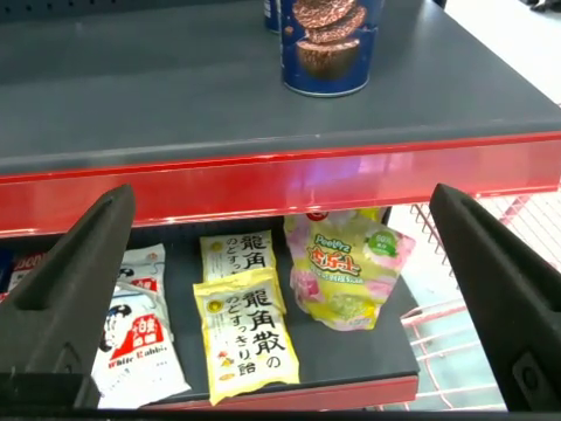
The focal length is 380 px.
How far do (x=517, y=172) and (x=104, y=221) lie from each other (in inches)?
7.53

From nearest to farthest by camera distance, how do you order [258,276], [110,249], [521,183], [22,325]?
[22,325] → [110,249] → [521,183] → [258,276]

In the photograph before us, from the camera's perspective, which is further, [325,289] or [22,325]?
[325,289]

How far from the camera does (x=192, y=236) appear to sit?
431 mm

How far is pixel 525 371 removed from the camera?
0.082m

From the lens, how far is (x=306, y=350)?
1.185 ft

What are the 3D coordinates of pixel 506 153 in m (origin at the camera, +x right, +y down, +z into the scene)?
(0.107, -0.027, 0.191)

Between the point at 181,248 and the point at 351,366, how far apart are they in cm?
21.1

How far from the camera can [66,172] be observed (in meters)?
0.205

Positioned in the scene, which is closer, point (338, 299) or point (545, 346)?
point (545, 346)

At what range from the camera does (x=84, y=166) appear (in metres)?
0.202

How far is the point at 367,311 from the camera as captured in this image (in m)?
0.363

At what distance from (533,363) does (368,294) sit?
27.4 centimetres

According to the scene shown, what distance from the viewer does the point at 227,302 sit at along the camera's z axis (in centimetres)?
37.7

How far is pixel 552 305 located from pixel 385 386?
308mm

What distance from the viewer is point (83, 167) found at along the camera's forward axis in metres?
0.202

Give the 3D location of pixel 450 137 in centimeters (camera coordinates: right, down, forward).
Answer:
(8.0, -3.5, 18.9)

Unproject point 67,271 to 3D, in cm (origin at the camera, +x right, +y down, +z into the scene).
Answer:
(-4.7, 1.4, 8.2)

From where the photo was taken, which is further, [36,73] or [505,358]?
[36,73]

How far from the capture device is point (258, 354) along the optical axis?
0.347m

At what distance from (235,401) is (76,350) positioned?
0.296 m

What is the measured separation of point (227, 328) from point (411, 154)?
24.6 centimetres

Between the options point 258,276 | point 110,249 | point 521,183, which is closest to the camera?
point 110,249
